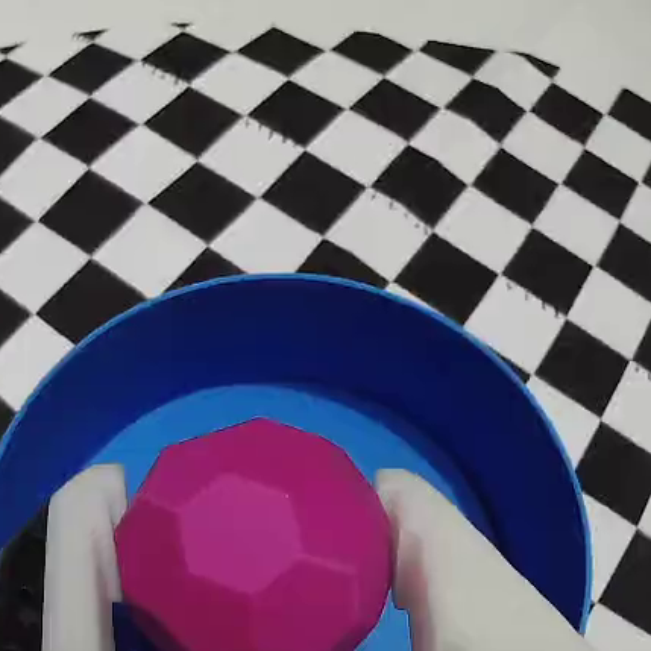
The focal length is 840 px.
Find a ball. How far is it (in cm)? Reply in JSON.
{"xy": [252, 550], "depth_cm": 9.8}
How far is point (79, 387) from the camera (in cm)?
14.7
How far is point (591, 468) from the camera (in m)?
0.18
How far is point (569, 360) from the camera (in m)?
0.19
